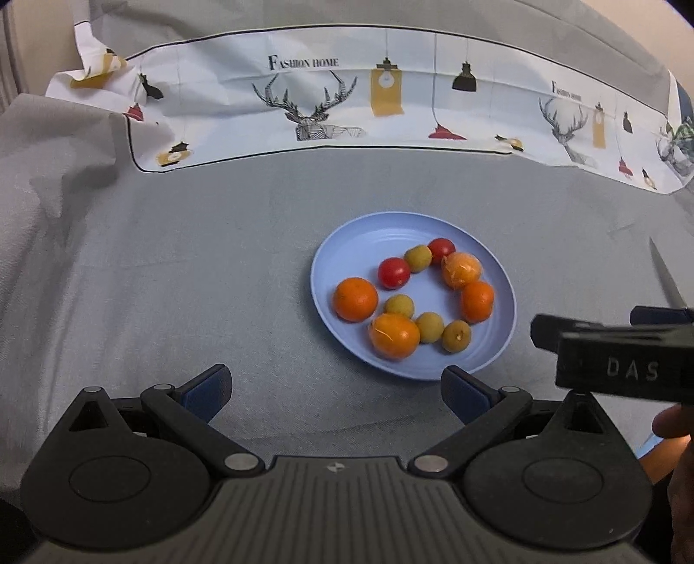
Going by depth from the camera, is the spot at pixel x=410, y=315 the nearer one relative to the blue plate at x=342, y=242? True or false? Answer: True.
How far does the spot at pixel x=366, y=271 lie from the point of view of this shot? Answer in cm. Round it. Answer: About 32 cm.
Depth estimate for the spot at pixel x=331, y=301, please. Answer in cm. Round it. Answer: About 29 cm.
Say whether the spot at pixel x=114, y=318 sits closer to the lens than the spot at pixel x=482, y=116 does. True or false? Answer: True.
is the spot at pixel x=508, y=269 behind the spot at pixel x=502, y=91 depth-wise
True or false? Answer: False.
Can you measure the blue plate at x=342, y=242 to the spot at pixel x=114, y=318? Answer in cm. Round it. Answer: About 25 cm.
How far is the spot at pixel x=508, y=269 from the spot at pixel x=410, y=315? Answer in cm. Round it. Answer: About 16 cm.
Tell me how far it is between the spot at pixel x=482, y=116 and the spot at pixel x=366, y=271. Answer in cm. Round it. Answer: About 52 cm.
